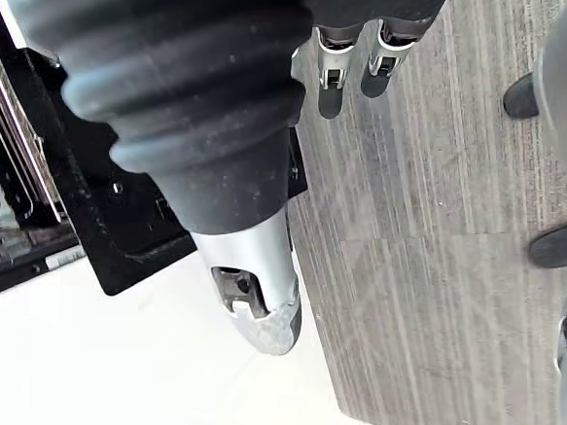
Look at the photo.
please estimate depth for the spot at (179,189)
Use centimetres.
Somewhere near 6.8 cm.

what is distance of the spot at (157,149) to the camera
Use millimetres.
60 mm.

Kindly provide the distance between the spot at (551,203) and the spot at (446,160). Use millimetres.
Roughly 180 mm.

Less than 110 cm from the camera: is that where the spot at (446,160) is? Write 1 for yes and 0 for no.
1

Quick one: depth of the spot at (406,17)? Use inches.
3.8 in from the camera.

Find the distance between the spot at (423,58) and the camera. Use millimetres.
564 mm.

